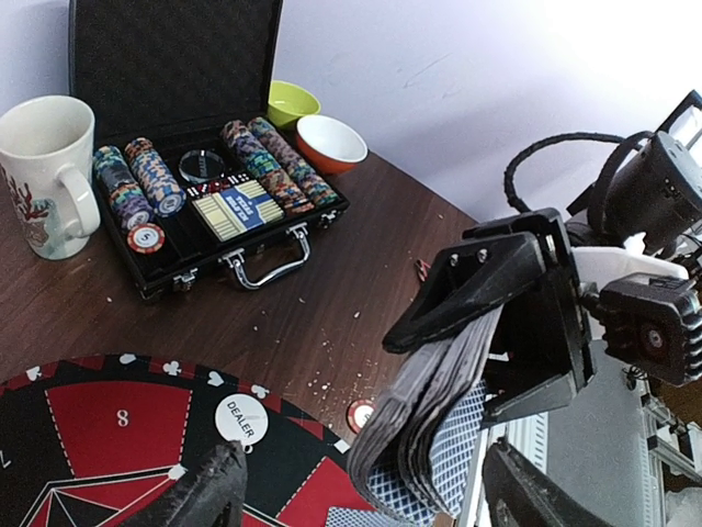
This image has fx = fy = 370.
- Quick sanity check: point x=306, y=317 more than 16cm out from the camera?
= yes
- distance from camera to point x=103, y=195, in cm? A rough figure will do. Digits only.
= 33
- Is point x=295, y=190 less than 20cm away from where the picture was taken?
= no
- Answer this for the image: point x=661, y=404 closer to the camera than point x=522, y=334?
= no
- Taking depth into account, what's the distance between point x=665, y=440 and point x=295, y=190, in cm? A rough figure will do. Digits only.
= 93
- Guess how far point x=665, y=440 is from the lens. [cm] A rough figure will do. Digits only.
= 59
